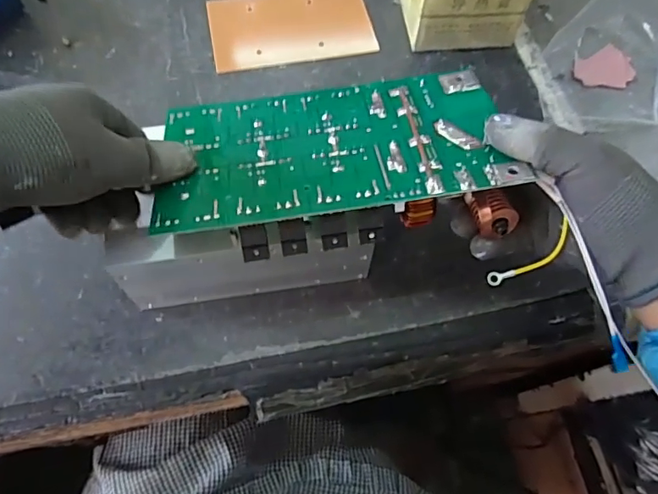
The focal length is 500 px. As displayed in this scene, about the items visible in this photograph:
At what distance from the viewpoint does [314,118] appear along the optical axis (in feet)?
1.127

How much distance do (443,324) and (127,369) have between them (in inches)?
9.00

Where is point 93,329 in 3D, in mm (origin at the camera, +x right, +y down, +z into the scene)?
(-169, 58, 372)

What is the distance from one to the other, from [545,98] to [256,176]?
1.060 ft

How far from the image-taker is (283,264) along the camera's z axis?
1.249 ft

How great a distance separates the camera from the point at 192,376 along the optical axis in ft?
1.190

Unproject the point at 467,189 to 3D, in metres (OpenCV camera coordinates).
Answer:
(0.081, -0.034, 0.288)

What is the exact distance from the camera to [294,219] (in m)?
0.294

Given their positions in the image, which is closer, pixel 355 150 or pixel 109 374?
pixel 355 150

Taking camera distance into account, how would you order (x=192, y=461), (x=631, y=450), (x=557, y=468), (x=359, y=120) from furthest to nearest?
(x=557, y=468)
(x=631, y=450)
(x=192, y=461)
(x=359, y=120)

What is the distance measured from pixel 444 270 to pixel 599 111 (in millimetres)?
236

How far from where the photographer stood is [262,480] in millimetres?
504

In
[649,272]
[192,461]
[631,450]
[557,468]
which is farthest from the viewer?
[557,468]

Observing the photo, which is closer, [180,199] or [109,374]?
[180,199]

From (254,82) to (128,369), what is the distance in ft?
0.908

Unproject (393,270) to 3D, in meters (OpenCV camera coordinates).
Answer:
(0.051, 0.018, 0.399)

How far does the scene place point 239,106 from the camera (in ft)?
1.184

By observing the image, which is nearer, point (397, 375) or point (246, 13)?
point (397, 375)

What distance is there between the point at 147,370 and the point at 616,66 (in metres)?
0.518

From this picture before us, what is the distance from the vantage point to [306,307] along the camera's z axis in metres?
0.385

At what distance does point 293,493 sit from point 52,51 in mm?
477

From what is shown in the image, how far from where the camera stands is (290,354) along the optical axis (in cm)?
36.8

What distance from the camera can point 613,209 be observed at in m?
0.281
